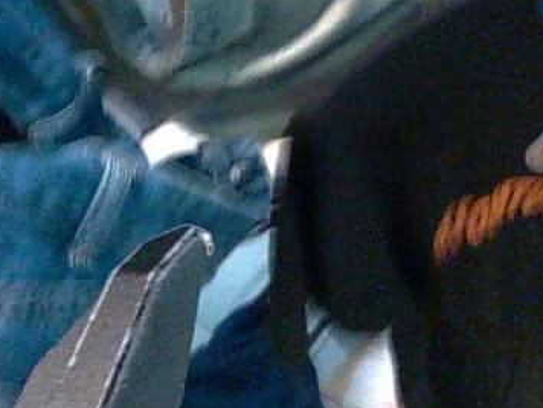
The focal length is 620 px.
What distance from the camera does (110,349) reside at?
8.1 cm

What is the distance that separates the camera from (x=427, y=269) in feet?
1.448

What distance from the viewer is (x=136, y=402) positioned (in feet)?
0.268

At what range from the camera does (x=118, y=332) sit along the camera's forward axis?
0.083m

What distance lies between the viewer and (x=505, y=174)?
0.411m

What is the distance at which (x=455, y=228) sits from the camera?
42.4 cm
